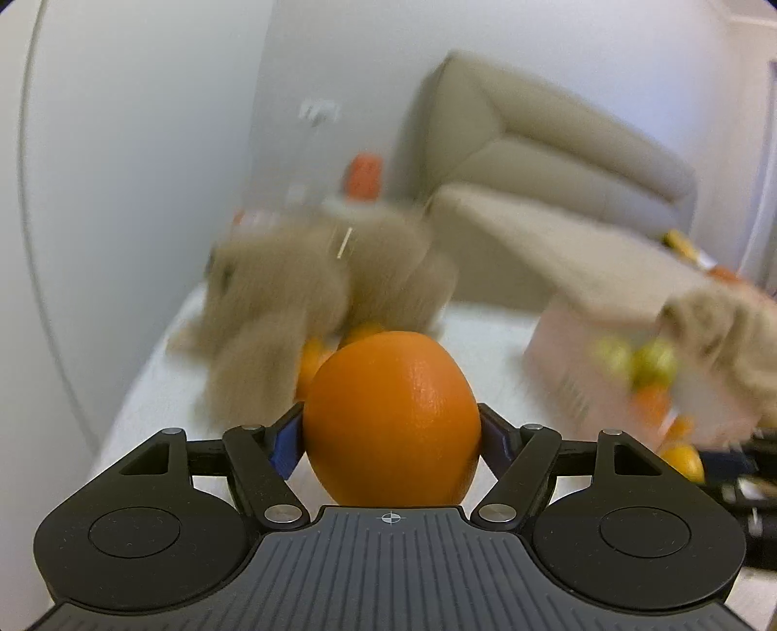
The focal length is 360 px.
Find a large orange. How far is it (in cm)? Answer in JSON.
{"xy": [389, 417], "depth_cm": 10.3}
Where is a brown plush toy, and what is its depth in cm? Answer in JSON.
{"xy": [290, 286], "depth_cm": 23.6}
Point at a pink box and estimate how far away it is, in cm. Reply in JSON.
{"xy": [586, 402], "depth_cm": 26.1}
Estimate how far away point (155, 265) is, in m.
0.665
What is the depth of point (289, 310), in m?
0.235
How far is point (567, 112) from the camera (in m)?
1.263
